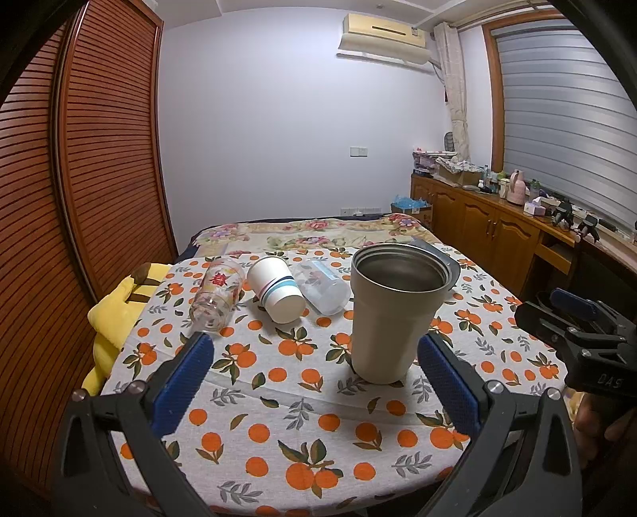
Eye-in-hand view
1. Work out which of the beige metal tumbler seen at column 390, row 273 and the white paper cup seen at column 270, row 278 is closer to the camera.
the beige metal tumbler
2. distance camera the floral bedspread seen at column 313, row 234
roughly 1.351 meters
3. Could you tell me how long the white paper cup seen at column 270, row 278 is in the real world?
roughly 0.102 meters
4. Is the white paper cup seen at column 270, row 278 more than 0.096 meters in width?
no
